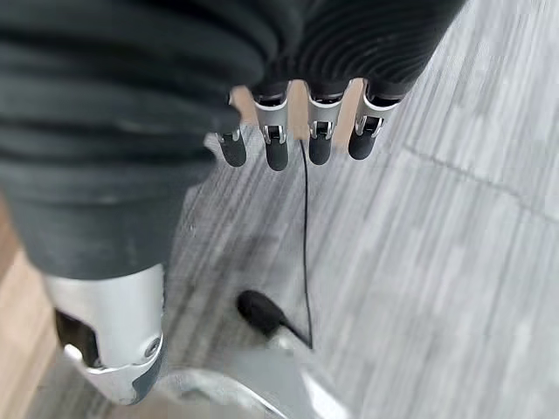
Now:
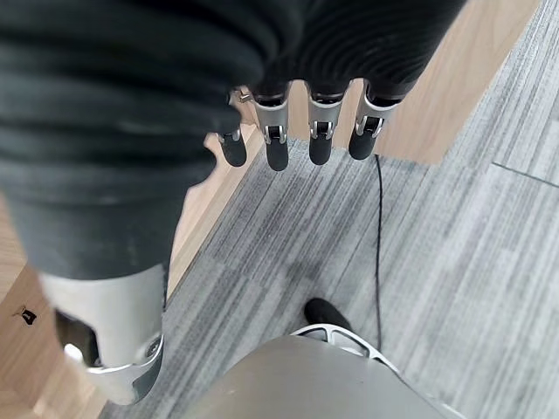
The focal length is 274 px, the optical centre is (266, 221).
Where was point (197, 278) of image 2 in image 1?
hidden
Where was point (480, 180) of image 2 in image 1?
[394, 163]
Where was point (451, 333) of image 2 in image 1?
[371, 309]
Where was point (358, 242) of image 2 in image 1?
[287, 228]
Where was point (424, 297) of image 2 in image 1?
[347, 277]
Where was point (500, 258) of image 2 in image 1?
[410, 237]
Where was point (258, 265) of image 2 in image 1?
[183, 262]
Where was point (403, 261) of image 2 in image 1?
[329, 245]
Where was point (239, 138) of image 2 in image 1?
on the gripper
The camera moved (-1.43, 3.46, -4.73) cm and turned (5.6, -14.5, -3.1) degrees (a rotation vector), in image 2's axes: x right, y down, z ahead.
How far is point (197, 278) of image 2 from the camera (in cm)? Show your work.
In image 1: hidden, so can't triangulate
Depth by eye ≈ 66.9 cm
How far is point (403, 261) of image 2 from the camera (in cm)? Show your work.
In image 1: (329, 245)
Lens distortion: small
Without the rotation = (329, 245) rotated by (-5.6, 14.5, 3.1) degrees = (408, 282)
Disparity in y = 282 − 261 = 21 px
Pixels from centre = 282 − 221 = 61 px
Depth = (focal length × move down − pixels from centre × move ahead) ÷ disparity = (274 × 3.46 − 61 × (-4.73)) ÷ 21 = (948.04 − (-288.53)) ÷ 21 = 1236.57 ÷ 21 = 58.9 cm
